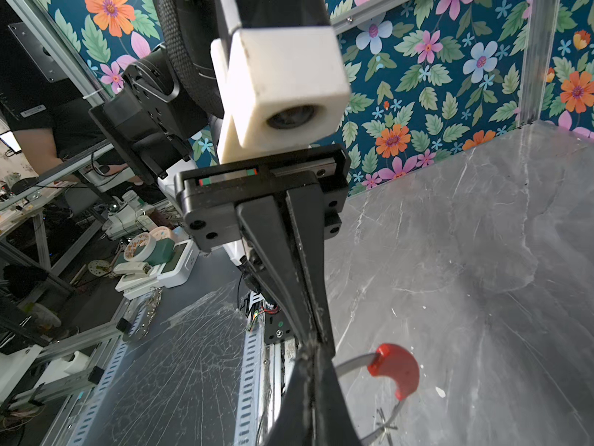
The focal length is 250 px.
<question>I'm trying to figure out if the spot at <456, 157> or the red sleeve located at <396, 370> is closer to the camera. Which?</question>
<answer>The red sleeve located at <396, 370> is nearer the lens.</answer>
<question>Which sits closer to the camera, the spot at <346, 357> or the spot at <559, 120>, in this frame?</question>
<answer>It looks like the spot at <346, 357> is nearer.</answer>
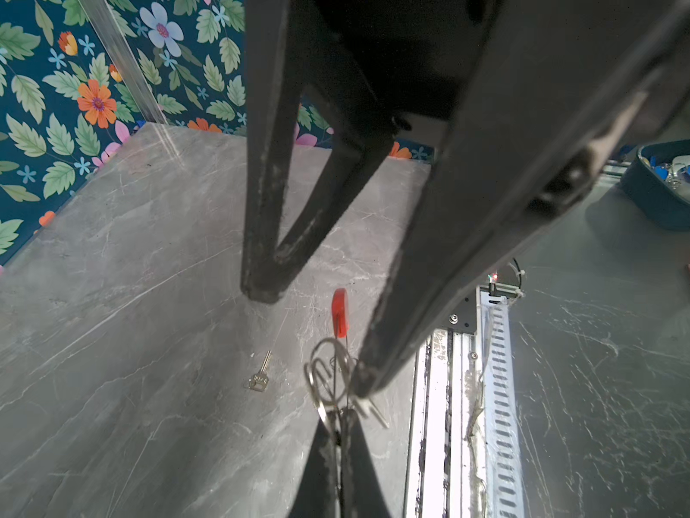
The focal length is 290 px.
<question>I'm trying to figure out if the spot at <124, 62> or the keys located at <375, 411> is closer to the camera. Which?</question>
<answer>The keys located at <375, 411> is nearer the lens.</answer>
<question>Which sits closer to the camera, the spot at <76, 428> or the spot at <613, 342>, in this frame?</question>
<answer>It looks like the spot at <76, 428> is nearer.</answer>
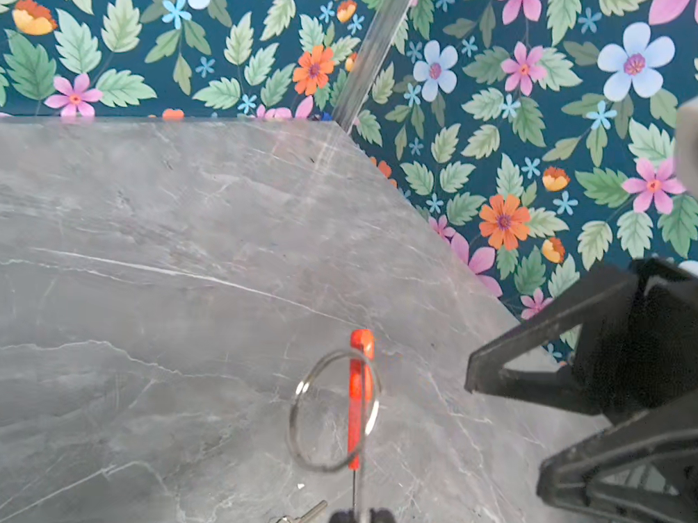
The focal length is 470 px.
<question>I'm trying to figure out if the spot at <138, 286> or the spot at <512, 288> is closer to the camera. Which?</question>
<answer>The spot at <138, 286> is nearer the lens.</answer>
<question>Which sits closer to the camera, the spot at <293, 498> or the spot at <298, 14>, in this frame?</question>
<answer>It looks like the spot at <293, 498> is nearer.</answer>
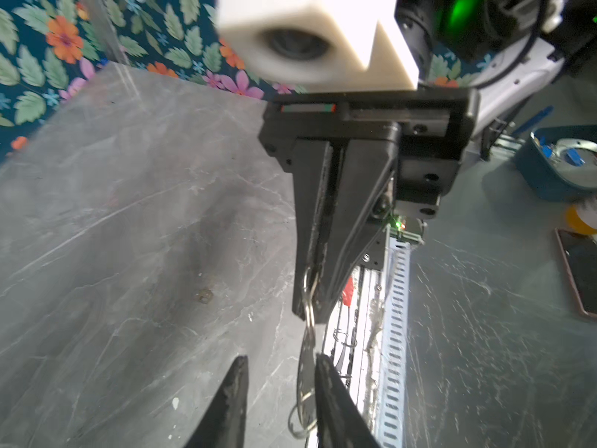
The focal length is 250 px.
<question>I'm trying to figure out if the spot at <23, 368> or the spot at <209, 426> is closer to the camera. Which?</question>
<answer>The spot at <209, 426> is nearer the lens.</answer>
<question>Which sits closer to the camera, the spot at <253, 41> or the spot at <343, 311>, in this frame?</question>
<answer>It looks like the spot at <253, 41> is nearer.</answer>
